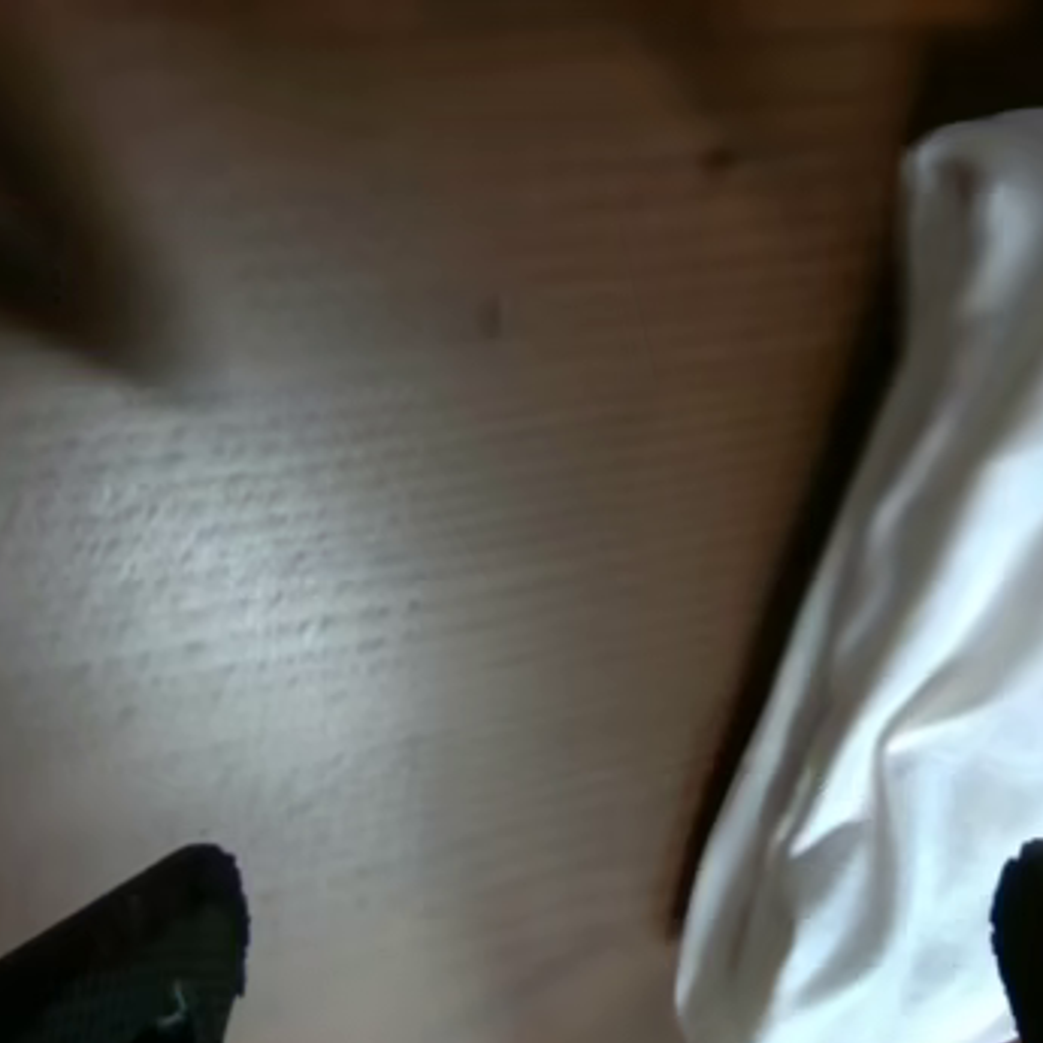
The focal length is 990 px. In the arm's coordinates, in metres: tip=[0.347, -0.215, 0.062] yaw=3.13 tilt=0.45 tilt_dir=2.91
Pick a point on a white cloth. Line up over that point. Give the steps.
White cloth: pixel (984, 730)
Going straight down, the gripper lands at: (423, 547)
Offset right in the picture ≈ 0.085 m
Offset up in the picture ≈ -0.038 m
Picture right, in the arm's axes = (cos(yaw), sin(yaw)) = (cos(3.13), sin(3.13)) = (-1.000, 0.012)
Picture up, in the arm's axes = (-sin(yaw), cos(yaw)) = (-0.012, -1.000)
Move = offset right × picture right + offset up × picture up = 0.085 × (-1.000, 0.012) + (-0.038) × (-0.012, -1.000) = (-0.085, 0.039) m
Target = tip + move = (0.347, -0.215) + (-0.085, 0.039) = (0.262, -0.176) m
Length of the move = √((-0.085)² + 0.039²) = 0.094 m
Lined up before the move (within 0.02 m)? 0.094 ≥ 0.02, so no
